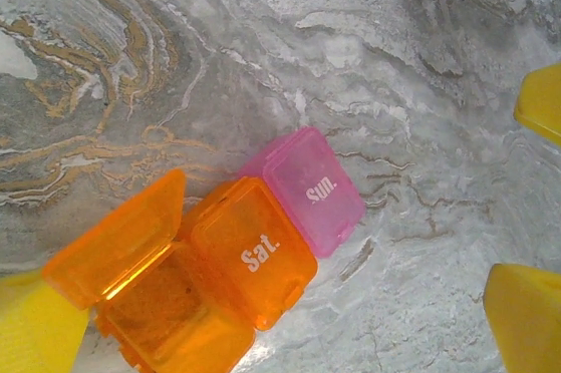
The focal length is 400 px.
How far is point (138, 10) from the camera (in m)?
0.131
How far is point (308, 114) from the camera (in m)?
0.164
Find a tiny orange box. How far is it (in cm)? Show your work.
Pixel: (262, 265)
Edges: (208, 194), (290, 307)
Size in pixels = sqrt((290 - 208)^2 + (307 - 194)^2) = 140 px
Actual size: about 4.2 cm
Distance from the camera = focal length * actual size / size in pixels = 400 * 4.2 / 140 = 12.0 cm
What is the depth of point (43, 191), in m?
0.108
